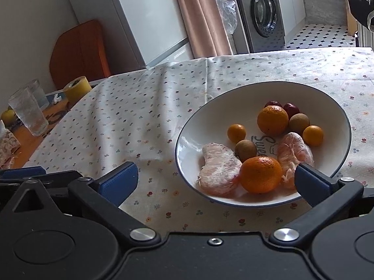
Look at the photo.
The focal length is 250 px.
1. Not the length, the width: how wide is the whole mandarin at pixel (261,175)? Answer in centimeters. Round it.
Looks like 4 centimeters.
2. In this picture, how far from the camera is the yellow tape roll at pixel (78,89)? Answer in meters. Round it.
Approximately 0.60 meters.
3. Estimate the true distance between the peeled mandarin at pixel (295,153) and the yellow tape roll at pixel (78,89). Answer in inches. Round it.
Straight line: 23 inches.
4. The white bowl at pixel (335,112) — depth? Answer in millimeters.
269 millimeters.
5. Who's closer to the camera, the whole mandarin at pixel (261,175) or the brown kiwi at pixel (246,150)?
It's the whole mandarin.
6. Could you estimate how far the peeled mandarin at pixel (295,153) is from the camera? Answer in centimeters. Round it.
25 centimeters.
